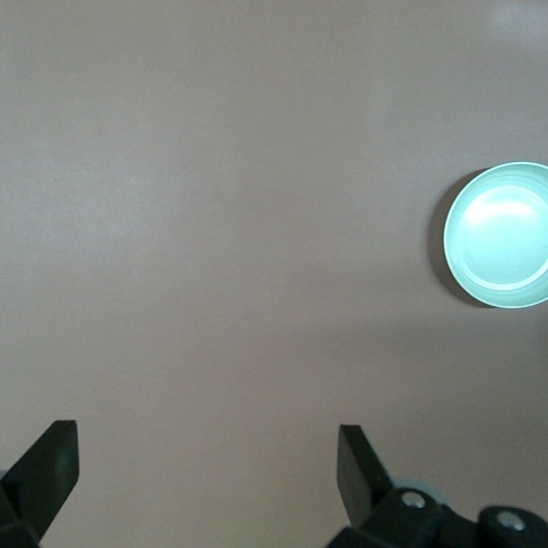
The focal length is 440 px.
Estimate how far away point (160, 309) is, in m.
0.638
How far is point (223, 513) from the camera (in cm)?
67.2
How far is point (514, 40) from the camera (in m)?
0.593
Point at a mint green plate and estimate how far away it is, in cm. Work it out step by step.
Location: (518, 223)
Endpoints: (517, 162), (517, 307)
Size in pixels = 307 - 162 = 145 px
True size: about 19.8 cm
Depth = focal length * true size / size in pixels = 440 * 19.8 / 145 = 60.1 cm
